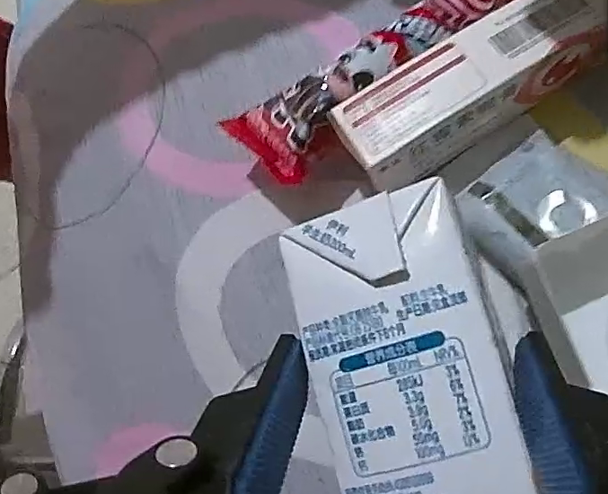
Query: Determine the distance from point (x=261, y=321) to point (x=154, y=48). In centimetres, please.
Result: My estimate is 13.5 centimetres.
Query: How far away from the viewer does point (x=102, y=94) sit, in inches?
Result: Approximately 9.6 inches.
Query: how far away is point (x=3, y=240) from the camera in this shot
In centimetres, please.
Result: Looks like 88.3 centimetres.
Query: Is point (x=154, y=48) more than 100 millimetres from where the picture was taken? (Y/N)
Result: Y
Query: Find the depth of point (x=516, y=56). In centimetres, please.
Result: Approximately 15.2 centimetres.
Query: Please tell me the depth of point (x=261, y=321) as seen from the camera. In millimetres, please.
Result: Approximately 192 millimetres.
